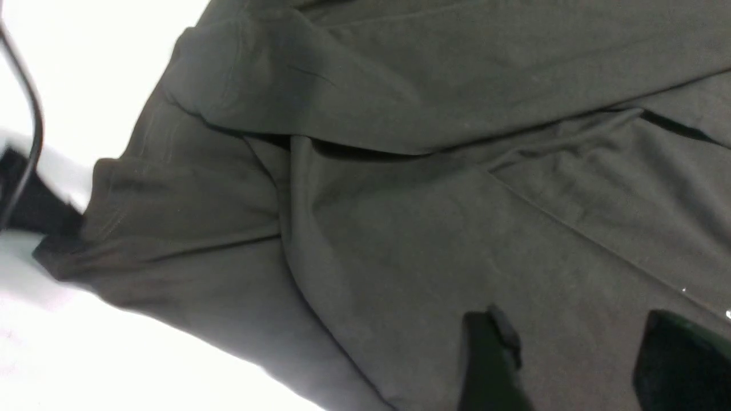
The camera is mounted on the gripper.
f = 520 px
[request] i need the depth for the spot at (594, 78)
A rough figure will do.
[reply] 40cm, roughly.
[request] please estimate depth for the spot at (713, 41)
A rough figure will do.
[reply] Approximately 40cm.
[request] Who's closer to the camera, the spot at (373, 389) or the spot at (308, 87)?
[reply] Pretty sure it's the spot at (373, 389).
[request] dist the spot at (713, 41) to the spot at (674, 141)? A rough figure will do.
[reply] Estimated: 9cm.
